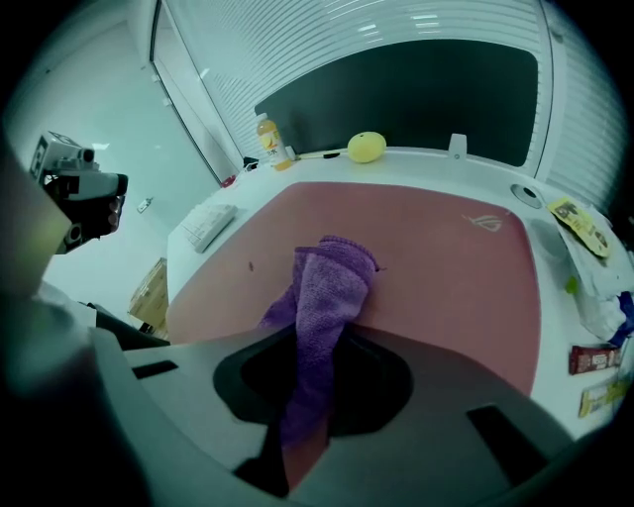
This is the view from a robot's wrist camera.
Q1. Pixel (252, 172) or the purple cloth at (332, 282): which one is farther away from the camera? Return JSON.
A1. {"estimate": "pixel (252, 172)"}

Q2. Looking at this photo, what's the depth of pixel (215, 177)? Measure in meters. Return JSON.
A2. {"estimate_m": 1.362}

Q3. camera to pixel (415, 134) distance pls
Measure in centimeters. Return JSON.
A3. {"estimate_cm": 24.9}

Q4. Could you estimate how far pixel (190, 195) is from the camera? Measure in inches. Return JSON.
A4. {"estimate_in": 48.9}

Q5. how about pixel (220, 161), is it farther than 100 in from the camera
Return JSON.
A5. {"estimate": false}

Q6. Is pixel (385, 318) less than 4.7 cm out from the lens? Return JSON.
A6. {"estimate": false}

